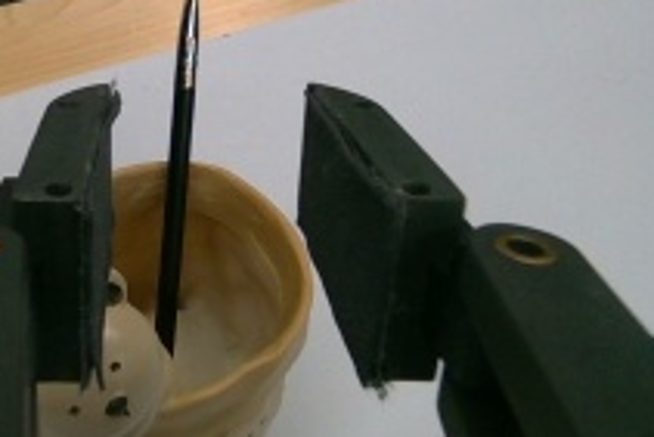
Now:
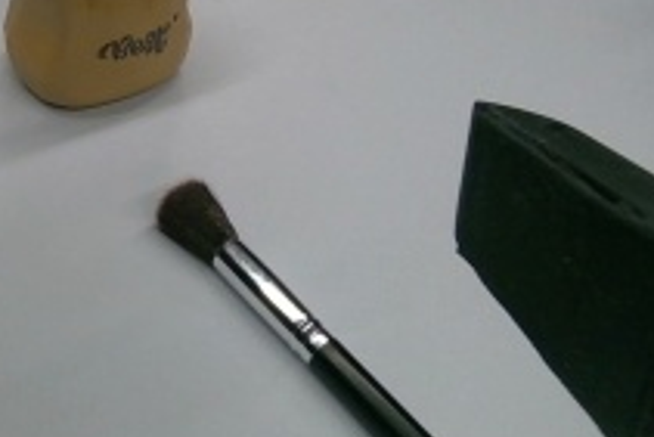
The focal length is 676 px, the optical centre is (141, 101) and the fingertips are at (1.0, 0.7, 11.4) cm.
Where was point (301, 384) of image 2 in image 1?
out of view
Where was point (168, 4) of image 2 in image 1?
[255, 420]
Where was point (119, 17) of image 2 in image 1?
out of view
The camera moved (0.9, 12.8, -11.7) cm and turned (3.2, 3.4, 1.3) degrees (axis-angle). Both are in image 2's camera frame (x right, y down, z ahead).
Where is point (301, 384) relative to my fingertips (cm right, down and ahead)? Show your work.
Same point in image 1: out of view, so can't triangulate
Depth by eye ≈ 20.7 cm
Right of the camera = (x - centre x) · depth / focal length = (301 - 141) · 20.7 / 676 = 4.9 cm
Down from the camera = (y - centre y) · depth / focal length = (384 - 101) · 20.7 / 676 = 8.7 cm
From the fingertips = (right, down, depth) - fingertips = (4.9, 8.7, 20.7) - (1.0, 0.7, 11.4) = (3.9, 8.0, 9.3) cm
Between the fingers? no
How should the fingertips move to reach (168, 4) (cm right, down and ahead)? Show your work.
Same point in image 1: (255, 420)
Lens distortion: small
Corrected for the turn = (255, 420) rotated by (-3.2, -3.4, -1.3) degrees = (224, 462)
Parallax in y = 462 - 4 = 458 px
Pixels from centre = 462 - 101 = 361 px
Depth = (focal length · move down - pixels from centre · move ahead) / parallax = (676 · 12.8 - 361 · (-11.7)) / 458 = (8652.8 - (-4223.7)) / 458 = 12876.5 / 458 = 28.1 cm
Right of the camera = (x - centre x) · depth / focal length = (168 - 141) · 28.1 / 676 = 1.1 cm
Down from the camera = (y - centre y) · depth / focal length = (4 - 101) · 28.1 / 676 = -4.0 cm
From the fingertips = (right, down, depth) - fingertips = (1.1, -4.0, 28.1) - (1.0, 0.7, 11.4) = (0.1, -4.7, 16.7) cm
Between the fingers? no
